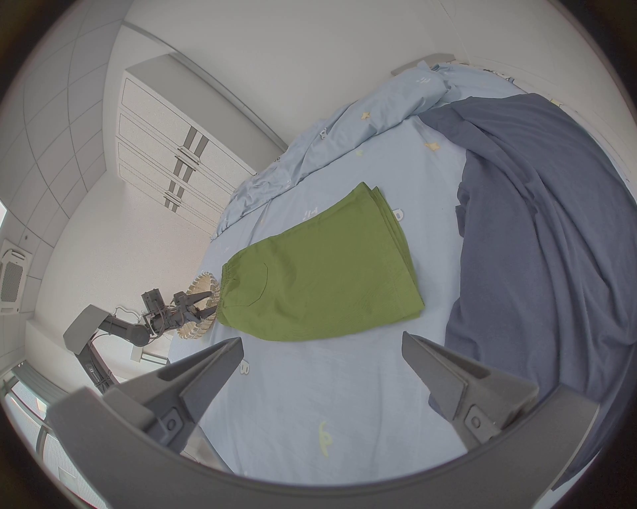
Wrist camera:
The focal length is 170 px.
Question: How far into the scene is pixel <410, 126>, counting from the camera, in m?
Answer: 0.351 meters

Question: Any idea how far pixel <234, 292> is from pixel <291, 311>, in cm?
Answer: 23.8 centimeters

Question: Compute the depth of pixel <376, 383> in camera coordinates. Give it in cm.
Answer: 17.0 centimeters

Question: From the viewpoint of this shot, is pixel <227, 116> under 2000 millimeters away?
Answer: yes

